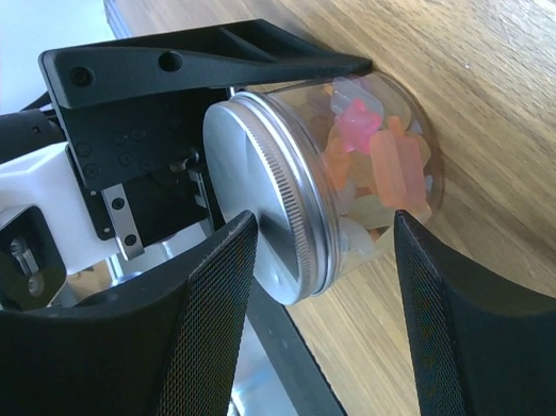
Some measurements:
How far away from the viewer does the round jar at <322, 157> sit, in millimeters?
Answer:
135 millimeters.
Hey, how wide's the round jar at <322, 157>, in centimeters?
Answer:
It's about 9.2 centimeters across.
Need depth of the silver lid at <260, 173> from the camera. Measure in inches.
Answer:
About 5.3 inches from the camera.
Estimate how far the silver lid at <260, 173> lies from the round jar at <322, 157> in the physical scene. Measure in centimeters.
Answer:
Straight line: 2.0 centimeters.
